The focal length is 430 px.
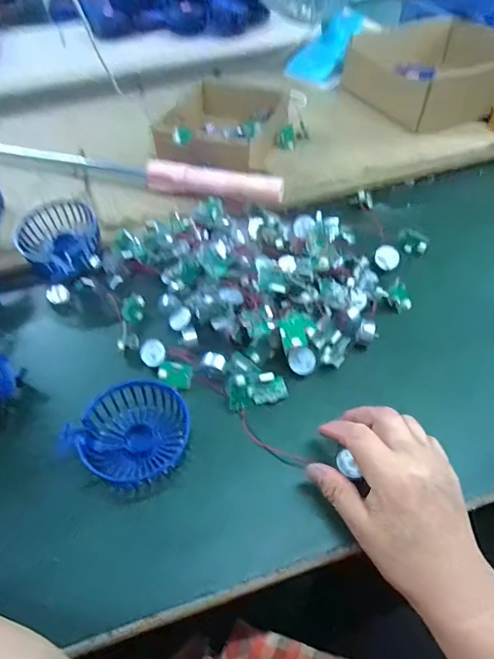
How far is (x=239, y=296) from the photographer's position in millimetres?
421

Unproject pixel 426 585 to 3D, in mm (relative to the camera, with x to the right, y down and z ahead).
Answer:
(111, 160, 272)

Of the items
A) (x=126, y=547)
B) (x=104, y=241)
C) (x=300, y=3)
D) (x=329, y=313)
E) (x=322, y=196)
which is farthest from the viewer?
(x=300, y=3)

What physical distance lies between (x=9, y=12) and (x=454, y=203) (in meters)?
1.189

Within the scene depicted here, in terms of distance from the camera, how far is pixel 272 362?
1.339ft

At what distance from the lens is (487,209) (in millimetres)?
563

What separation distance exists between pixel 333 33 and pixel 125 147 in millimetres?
391

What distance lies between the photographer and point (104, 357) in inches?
16.70

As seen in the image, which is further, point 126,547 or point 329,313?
point 329,313

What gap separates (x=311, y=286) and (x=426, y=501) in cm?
20.7

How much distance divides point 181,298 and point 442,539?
0.306 meters

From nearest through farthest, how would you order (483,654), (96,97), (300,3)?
1. (483,654)
2. (300,3)
3. (96,97)

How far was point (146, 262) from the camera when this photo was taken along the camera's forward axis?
486 mm

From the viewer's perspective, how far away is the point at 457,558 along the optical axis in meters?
0.272

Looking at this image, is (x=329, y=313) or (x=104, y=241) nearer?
(x=329, y=313)

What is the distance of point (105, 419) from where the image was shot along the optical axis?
35.4cm

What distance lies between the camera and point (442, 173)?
61.5cm

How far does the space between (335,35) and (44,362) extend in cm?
68.7

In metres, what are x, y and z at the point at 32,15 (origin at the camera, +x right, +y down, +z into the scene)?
(-0.578, -0.839, 1.151)

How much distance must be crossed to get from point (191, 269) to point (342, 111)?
43.5 cm

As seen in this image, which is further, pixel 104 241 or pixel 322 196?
pixel 322 196

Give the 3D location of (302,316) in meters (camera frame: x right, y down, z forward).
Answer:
(0.049, -0.011, 0.397)

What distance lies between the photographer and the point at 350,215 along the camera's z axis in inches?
21.26
